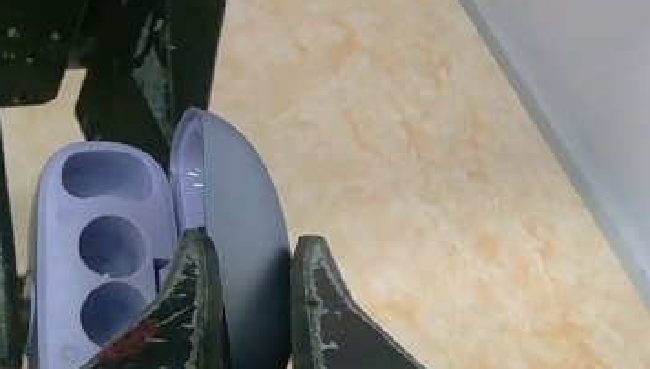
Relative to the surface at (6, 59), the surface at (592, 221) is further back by 51.3 cm.
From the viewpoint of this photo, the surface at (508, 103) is 76.9 cm away.
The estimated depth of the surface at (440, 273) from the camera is 62.9 cm.
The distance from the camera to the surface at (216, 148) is 15.1 cm.
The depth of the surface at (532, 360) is 60.4 cm.
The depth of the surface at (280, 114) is 68.0 cm.
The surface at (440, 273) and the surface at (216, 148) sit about 49.7 cm from each other.
